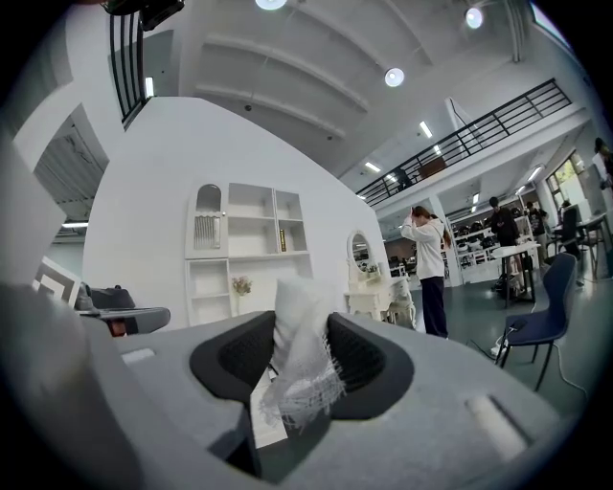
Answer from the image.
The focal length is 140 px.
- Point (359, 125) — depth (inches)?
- 158.8in.
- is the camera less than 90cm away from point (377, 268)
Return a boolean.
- False
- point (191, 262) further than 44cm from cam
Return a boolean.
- True
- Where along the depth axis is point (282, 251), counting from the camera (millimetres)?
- 1253mm.
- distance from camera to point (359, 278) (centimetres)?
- 185.9cm.
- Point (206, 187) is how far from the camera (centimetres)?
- 96.7cm.
